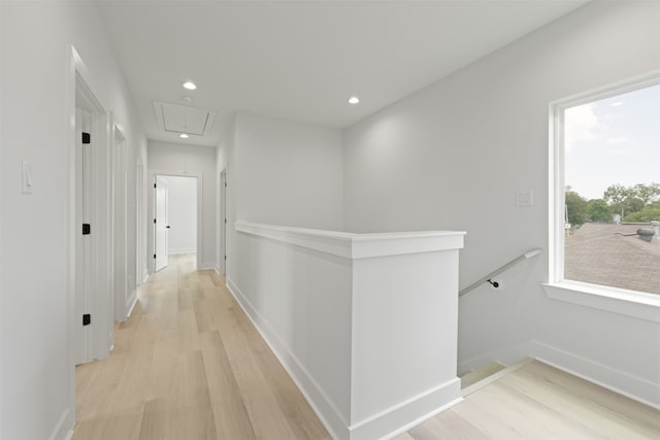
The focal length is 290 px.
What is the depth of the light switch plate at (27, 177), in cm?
110.0
